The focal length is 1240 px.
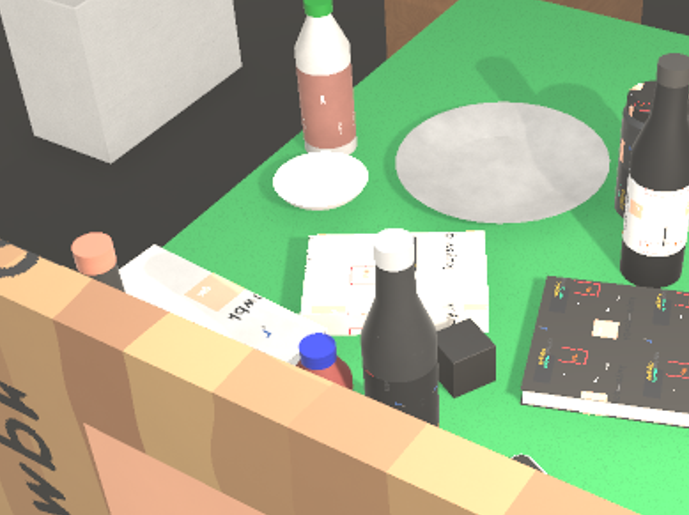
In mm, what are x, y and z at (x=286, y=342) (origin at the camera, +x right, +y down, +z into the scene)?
(-53, 77, 1129)

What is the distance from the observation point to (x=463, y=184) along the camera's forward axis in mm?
1346

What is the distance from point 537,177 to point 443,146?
0.118 meters

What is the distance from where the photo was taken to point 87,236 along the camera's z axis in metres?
0.940

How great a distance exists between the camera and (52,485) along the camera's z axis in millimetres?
439

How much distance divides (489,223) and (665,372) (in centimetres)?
28.4

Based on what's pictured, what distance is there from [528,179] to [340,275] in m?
0.267

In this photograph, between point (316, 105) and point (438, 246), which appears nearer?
point (438, 246)

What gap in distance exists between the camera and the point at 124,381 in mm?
364

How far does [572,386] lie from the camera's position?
1.076 m

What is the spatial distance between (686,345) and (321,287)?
1.123ft

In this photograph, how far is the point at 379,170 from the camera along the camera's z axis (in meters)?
1.384

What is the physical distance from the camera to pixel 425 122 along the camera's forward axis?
4.655 ft

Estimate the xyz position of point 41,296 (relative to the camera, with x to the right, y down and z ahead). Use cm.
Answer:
(-9.1, 1.2, 37.7)

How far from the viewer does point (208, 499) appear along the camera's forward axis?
37.7 centimetres
